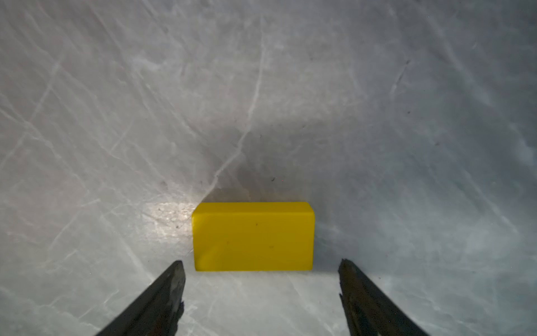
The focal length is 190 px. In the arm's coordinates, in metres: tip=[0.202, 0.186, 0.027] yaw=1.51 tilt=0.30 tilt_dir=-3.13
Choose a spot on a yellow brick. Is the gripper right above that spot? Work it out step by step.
Yellow brick: pixel (247, 236)
Where the gripper would land: (260, 267)
Error right in the image: about -0.007 m
Error up in the image: about 0.016 m
Image right, in the arm's axes = (cos(yaw), sin(yaw)) = (cos(1.51), sin(1.51)) = (0.061, 0.998)
Image up, in the arm's axes = (-sin(yaw), cos(yaw)) = (-0.998, 0.061)
Move = error right * image right + error up * image up = -0.007 * (0.061, 0.998) + 0.016 * (-0.998, 0.061) = (-0.016, -0.006) m
Goal = tip + move = (0.202, 0.186) + (-0.016, -0.006) = (0.186, 0.180) m
Length of the move = sqrt((-0.016)^2 + (-0.006)^2) = 0.017 m
Lined up (within 0.02 m)? 0.017 < 0.02, so yes
